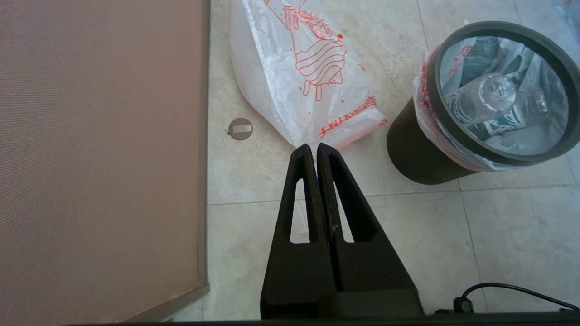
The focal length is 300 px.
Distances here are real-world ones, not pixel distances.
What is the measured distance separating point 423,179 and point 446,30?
516 millimetres

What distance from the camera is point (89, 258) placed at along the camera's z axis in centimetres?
29.8

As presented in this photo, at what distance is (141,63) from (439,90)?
1.507 ft

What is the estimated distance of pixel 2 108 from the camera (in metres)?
0.222

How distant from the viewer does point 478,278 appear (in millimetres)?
658

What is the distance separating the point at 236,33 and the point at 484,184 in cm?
70.1

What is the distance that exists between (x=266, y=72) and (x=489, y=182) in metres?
0.605

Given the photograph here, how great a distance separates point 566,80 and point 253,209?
0.625 m

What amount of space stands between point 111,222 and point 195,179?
0.870 ft

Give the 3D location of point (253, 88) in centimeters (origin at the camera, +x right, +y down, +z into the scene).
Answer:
(-8.5, -18.2, 68.0)

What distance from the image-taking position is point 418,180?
2.305ft

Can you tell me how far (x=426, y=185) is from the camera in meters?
0.713

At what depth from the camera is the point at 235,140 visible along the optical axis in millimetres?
717

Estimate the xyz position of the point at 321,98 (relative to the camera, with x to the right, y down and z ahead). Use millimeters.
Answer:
(71, -158, 674)

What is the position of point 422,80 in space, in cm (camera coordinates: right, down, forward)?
(21.8, -14.4, 48.3)

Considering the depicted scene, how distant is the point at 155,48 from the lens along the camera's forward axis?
479mm

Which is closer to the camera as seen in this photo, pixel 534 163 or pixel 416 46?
pixel 534 163

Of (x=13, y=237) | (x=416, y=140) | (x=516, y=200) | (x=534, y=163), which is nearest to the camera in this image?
(x=13, y=237)

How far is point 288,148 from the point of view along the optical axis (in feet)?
2.371

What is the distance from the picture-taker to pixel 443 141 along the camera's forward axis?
470mm

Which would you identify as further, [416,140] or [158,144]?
[416,140]

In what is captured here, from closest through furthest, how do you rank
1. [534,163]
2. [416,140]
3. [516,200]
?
1. [534,163]
2. [416,140]
3. [516,200]

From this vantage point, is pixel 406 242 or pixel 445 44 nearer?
pixel 445 44
